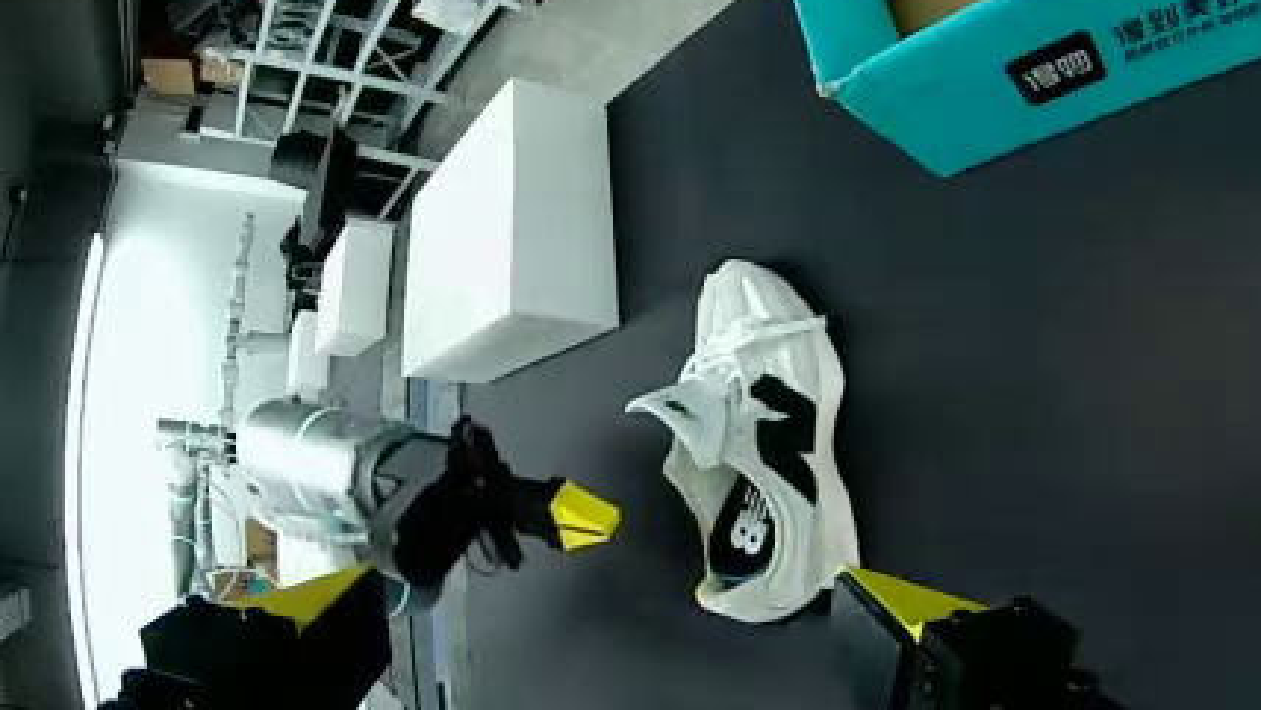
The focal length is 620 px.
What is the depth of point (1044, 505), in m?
0.313
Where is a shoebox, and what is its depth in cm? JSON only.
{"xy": [967, 60], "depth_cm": 26.2}
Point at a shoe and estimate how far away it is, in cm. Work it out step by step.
Location: (752, 405)
Edges: (663, 474), (837, 409)
Apparent size = sqrt((837 - 663)^2 + (474 - 409)^2) = 186 px
Actual size: about 14.0 cm
Distance = focal length * actual size / apparent size = 620 * 14.0 / 186 = 46.7 cm
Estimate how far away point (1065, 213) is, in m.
0.315
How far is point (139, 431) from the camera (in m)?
3.487
